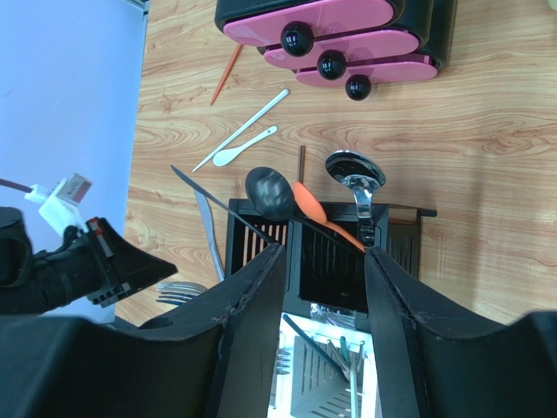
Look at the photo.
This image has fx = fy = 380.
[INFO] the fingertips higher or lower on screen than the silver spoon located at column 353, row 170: Lower
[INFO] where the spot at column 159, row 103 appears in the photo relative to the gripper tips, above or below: Above
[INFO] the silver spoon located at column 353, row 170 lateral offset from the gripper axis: Right: 2.1cm
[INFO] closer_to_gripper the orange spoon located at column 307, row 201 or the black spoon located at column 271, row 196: The orange spoon
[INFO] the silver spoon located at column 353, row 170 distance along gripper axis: 10.1cm
